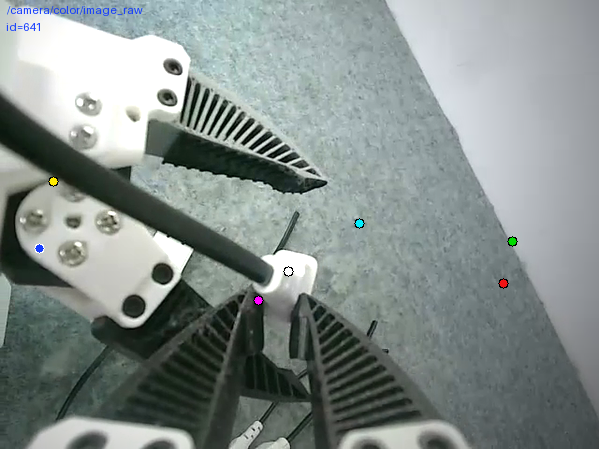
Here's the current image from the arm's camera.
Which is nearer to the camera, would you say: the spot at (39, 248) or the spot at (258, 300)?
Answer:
the spot at (39, 248)
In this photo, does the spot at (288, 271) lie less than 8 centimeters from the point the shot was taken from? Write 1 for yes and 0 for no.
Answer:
0
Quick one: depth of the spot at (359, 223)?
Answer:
41.9 centimeters
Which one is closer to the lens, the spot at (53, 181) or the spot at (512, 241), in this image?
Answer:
the spot at (53, 181)
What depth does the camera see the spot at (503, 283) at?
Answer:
46.7 centimeters
